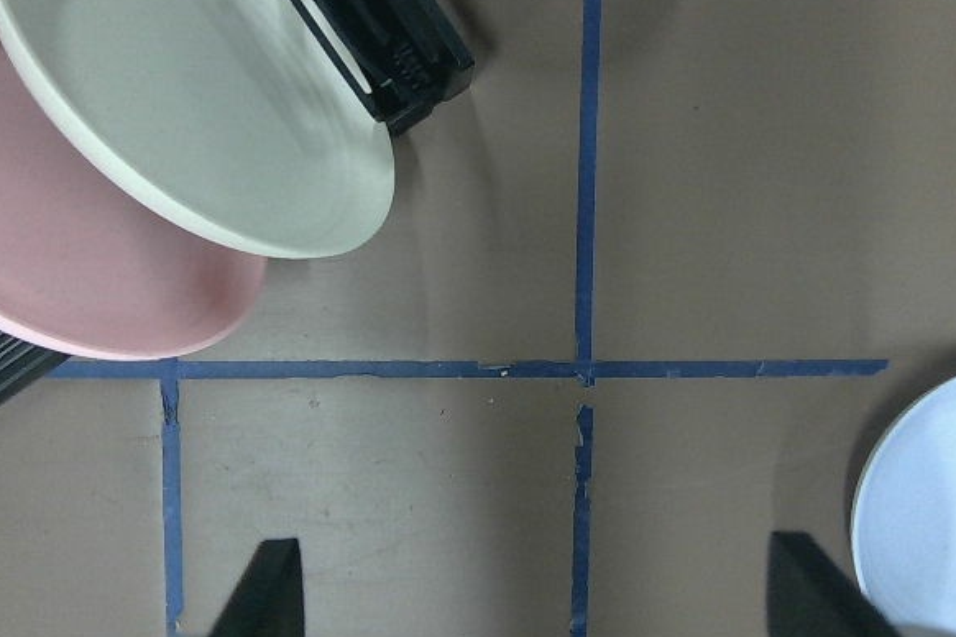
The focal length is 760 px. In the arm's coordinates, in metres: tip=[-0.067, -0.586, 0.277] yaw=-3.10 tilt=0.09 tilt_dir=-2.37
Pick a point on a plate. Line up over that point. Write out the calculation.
Plate: pixel (55, 256)
Where the gripper would land: (461, 353)
Offset right in the picture ≈ -0.173 m
Offset up in the picture ≈ 0.062 m
Picture right, in the arm's axes = (cos(yaw), sin(yaw)) = (cos(-3.10), sin(-3.10)) = (-0.999, -0.042)
Picture up, in the arm's axes = (-sin(yaw), cos(yaw)) = (0.042, -0.999)
Move = offset right × picture right + offset up × picture up = -0.173 × (-0.999, -0.042) + 0.062 × (0.042, -0.999) = (0.175, -0.055) m
Target = tip + move = (-0.067, -0.586) + (0.175, -0.055) = (0.108, -0.641) m
Distance to move = √(0.175² + (-0.055)²) = 0.183 m
Lined up already (within 0.02 m)? 0.183 ≥ 0.02, so no
